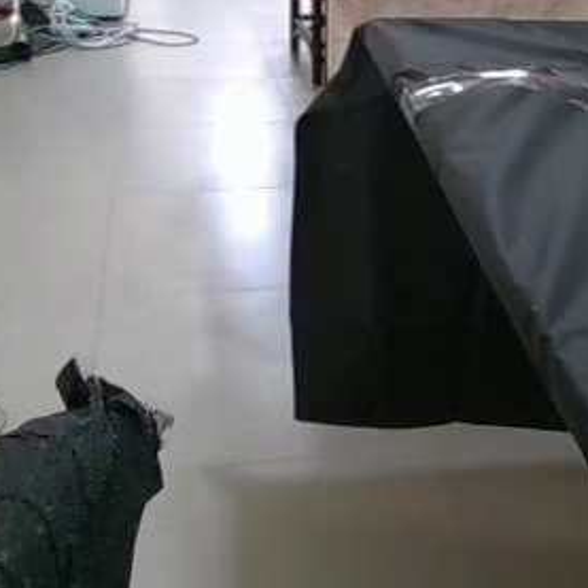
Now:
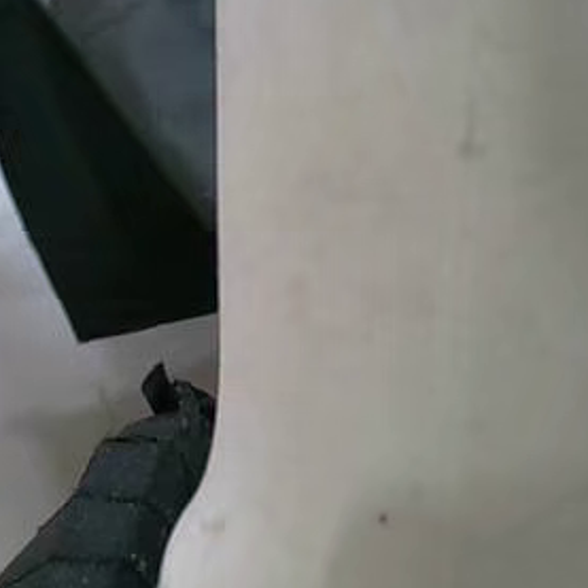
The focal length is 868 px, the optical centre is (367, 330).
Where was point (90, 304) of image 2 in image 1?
[317, 385]
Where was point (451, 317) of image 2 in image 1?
out of view
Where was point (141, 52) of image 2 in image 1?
[491, 177]
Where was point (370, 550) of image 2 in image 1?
out of view
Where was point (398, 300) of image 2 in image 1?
out of view
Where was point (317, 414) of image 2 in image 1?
out of view
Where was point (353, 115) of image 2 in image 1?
out of view
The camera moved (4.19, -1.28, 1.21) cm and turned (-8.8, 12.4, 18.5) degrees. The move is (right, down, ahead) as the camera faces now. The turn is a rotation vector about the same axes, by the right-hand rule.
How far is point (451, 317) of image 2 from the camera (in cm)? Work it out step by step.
Same point in image 1: out of view, so can't triangulate
Depth by eye ≈ 5.8 cm
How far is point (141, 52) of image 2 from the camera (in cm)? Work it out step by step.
Same point in image 1: (491, 177)
Lens distortion: small
With the camera's turn undone = (491, 177) rotated by (8.8, -12.4, -18.5) degrees = (227, 34)
Disparity in x = 227 - 141 = 86 px
Pixels from centre = 227 - 367 = -140 px
Depth = (focal length * move right - pixels from centre * move ahead) / disparity = (868 * 4.19 - (-140) * 1.21) / 86 = (3636.92 - (-169.4)) / 86 = 3806.32 / 86 = 44.3 cm
